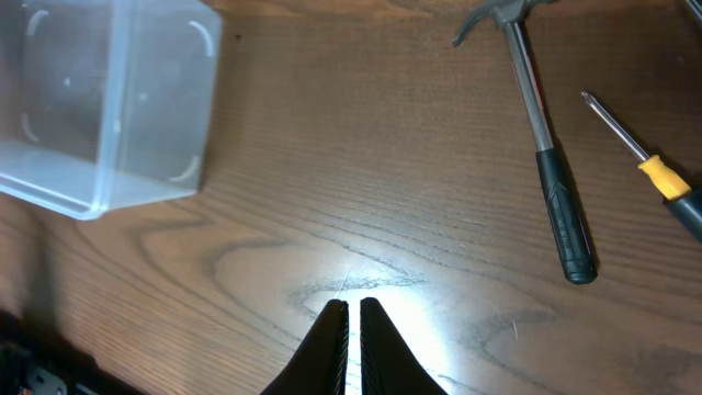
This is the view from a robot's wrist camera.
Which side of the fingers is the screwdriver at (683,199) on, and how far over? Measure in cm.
right 17.5
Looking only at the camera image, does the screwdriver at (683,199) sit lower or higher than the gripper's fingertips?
higher
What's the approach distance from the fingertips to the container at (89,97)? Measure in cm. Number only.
30.7
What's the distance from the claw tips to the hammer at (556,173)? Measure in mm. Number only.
176
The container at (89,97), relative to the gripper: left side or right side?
left
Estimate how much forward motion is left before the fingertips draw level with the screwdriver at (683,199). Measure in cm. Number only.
9.7
